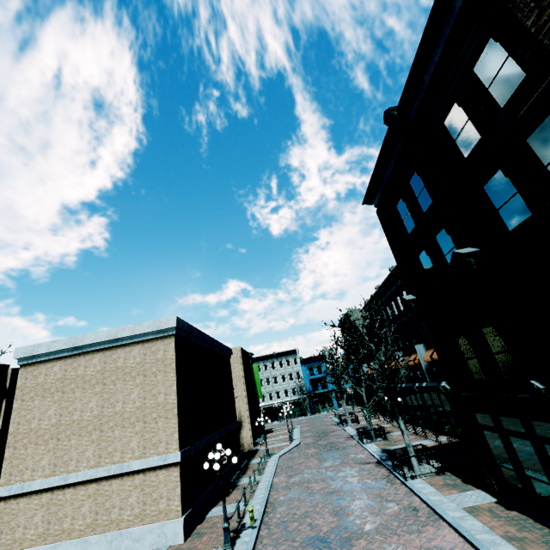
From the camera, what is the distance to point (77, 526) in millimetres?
12883

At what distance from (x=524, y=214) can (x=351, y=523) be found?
42.7ft

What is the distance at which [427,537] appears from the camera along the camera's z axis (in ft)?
30.9

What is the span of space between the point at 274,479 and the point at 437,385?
13.9m

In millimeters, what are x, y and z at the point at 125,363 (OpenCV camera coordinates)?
(-8467, 5002, 15617)

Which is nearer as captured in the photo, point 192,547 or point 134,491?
point 192,547

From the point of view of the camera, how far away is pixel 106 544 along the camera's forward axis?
12.5 m

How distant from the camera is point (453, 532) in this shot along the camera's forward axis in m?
9.42

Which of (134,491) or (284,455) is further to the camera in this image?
(284,455)

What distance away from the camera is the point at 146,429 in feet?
46.7

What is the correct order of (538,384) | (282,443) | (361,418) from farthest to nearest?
1. (361,418)
2. (282,443)
3. (538,384)

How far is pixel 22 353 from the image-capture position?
1603 centimetres

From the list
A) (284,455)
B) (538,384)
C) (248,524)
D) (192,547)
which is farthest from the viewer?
(284,455)

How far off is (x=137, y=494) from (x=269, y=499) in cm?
710

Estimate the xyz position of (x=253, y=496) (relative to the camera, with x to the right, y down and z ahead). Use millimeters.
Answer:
(-1244, 13076, 16250)

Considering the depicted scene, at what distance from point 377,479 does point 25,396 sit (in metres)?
20.3

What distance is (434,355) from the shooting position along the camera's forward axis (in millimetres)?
19672

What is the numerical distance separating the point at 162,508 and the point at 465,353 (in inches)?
603

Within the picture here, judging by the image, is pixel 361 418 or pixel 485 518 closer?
pixel 485 518

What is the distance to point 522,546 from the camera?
795cm

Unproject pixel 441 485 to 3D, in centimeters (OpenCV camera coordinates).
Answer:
(779, 985, 1289)

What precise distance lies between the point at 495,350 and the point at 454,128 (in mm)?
7932

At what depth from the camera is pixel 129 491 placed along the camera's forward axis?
13.2 metres
